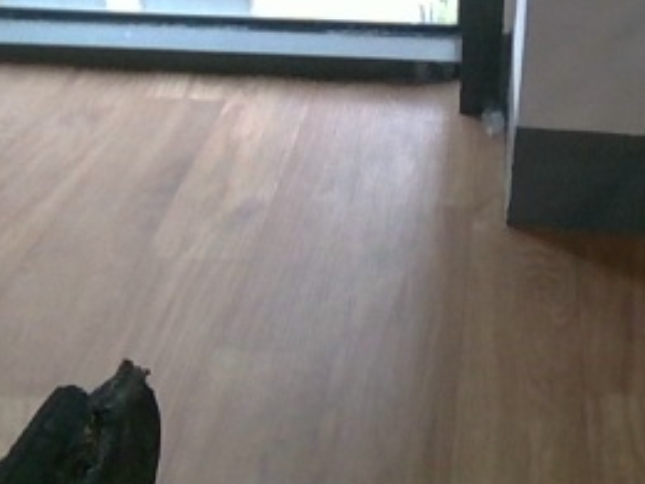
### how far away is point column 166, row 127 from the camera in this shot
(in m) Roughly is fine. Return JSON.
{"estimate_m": 1.24}

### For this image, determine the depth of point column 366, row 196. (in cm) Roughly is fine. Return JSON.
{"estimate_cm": 107}

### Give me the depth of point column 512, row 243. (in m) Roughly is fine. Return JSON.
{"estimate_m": 0.98}

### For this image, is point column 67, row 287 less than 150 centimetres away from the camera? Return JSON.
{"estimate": true}

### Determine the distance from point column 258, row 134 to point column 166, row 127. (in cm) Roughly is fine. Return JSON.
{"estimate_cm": 12}

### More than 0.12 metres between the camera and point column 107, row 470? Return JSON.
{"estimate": false}

